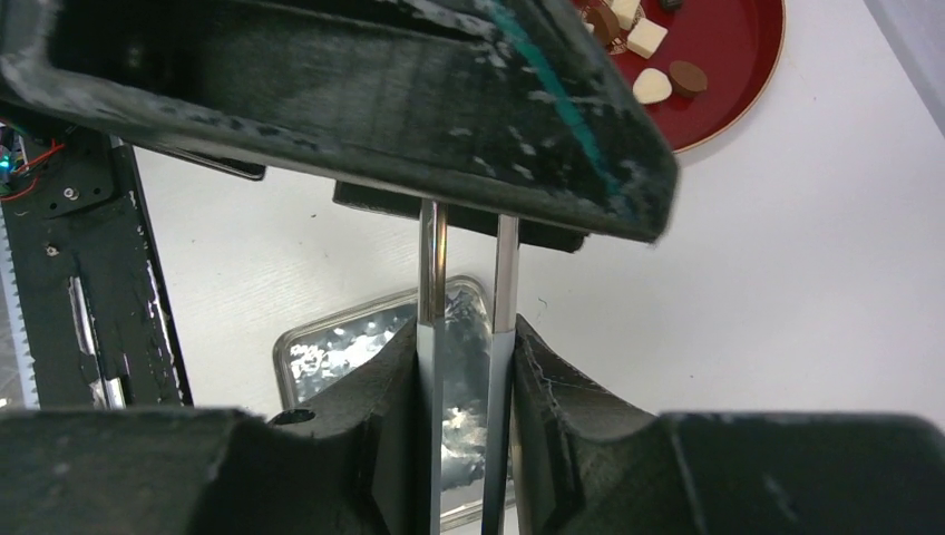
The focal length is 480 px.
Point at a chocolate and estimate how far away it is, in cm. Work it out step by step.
Location: (687, 77)
Edges: (670, 79), (707, 79)
Size in the image = 707 - 670 = 37 px
True size: about 3.3 cm
Depth = focal length * true size / size in the image = 480 * 3.3 / 37 = 42.8 cm
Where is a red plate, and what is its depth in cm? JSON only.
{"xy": [727, 32], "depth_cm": 44.7}
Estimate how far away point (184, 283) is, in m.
0.42
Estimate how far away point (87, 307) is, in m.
0.42
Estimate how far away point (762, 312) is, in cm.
40.5
